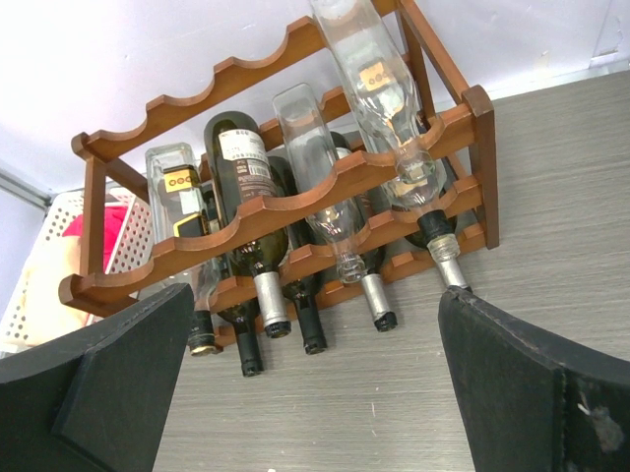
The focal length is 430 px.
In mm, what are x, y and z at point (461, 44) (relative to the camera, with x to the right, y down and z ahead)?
(204, -266, 589)

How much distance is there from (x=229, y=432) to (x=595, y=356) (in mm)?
571

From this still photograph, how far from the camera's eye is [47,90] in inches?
27.57

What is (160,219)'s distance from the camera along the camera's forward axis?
0.516 m

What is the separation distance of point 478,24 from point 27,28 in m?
0.618

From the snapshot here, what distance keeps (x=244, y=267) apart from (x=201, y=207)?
10.2cm

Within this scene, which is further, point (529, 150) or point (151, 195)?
point (529, 150)

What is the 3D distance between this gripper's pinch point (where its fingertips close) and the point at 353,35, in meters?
0.321

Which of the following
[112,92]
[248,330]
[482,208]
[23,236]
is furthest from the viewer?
[23,236]

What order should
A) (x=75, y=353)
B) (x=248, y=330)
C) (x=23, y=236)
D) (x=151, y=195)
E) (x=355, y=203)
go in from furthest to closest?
(x=23, y=236) → (x=248, y=330) → (x=151, y=195) → (x=355, y=203) → (x=75, y=353)

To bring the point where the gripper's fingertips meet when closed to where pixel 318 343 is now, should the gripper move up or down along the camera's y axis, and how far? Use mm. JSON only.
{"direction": "down", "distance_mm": 116}

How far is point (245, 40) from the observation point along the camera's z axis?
0.599m

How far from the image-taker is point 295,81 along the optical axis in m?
0.556

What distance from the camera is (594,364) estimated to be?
0.252 feet

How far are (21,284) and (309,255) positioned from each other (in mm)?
584

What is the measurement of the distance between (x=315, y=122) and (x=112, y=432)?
1.479ft

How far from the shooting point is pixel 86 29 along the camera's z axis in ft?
1.936

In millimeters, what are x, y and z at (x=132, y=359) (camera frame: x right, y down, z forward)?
(-45, 30, 104)

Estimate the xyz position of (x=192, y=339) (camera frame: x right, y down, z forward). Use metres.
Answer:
(-0.136, 0.116, 0.474)

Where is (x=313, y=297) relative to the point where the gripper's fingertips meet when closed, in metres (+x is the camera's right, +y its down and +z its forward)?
(-0.001, 0.062, 0.420)

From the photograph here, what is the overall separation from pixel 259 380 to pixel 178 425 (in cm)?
13.9

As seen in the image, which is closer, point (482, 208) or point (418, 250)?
point (482, 208)

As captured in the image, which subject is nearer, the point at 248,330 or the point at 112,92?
the point at 248,330

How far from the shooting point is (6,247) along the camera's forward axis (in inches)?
36.32

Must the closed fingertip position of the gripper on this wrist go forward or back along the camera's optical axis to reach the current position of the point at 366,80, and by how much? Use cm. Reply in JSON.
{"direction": "forward", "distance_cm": 21.1}

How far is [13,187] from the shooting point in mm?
937

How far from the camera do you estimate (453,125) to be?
341mm
